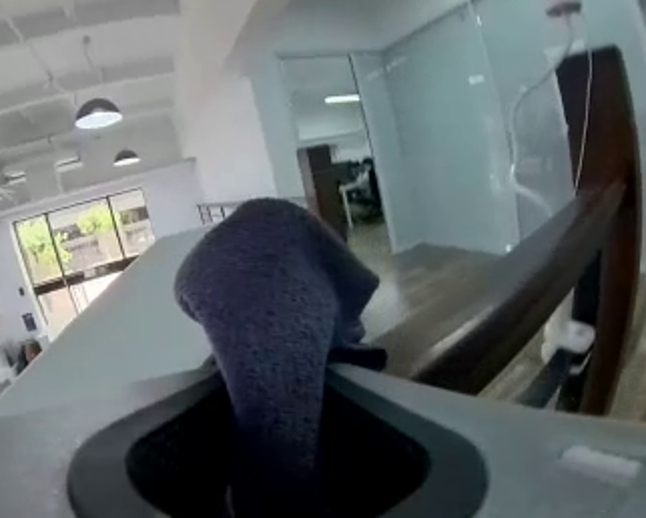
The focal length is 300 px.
1. How far into the scene is the dark blue cloth located at (271,308), counting from the camera? Use m.
0.09
2. How far into the scene is point (133,201), counting from the camera? Use m.
4.93
3. How far into the scene is point (95,205), counting from the camera? Use m.
4.55
4. How far into the scene is point (488,249), counting from the camera? Use m.
2.97
5. How far into the scene is point (121,135), counting from the camera? Use m.
4.57
6. How far into the scene is point (446,420), counting from the camera? Use m.
0.07
7. How far does the camera sit from point (21,47)? Use m.
1.83
